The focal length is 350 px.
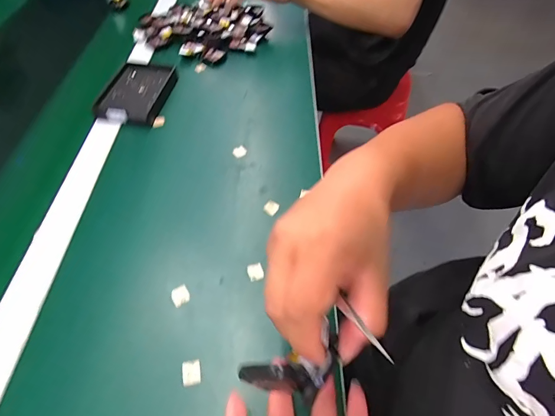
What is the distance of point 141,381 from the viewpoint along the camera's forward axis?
322mm

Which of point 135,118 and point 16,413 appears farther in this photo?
point 135,118

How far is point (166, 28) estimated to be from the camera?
698 mm

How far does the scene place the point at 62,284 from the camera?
378mm

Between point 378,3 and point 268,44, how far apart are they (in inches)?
9.58

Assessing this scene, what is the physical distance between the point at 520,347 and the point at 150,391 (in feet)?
0.964

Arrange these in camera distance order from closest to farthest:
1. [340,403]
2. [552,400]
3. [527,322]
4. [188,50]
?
[552,400] < [527,322] < [340,403] < [188,50]

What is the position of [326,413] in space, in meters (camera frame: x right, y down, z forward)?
(0.037, 0.155, 0.267)

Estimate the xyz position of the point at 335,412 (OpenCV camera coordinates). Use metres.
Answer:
(0.044, 0.155, 0.267)

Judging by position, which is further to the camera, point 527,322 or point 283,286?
point 527,322

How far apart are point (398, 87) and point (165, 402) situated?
1.075 m

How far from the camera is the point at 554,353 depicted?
205 millimetres

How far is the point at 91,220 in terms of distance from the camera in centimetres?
44.1

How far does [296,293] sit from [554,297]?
15.8 cm

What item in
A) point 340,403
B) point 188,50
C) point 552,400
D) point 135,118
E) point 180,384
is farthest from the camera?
point 188,50

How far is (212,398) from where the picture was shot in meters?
0.311

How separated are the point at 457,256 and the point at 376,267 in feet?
1.179

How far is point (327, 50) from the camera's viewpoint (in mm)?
971

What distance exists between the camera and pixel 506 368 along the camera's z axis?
0.235 meters

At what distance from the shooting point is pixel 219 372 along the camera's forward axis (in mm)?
325

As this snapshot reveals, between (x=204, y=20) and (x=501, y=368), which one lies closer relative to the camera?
(x=501, y=368)

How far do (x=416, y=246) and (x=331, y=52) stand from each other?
66.3cm

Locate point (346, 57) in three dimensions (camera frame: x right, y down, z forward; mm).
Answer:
(194, -423, 989)
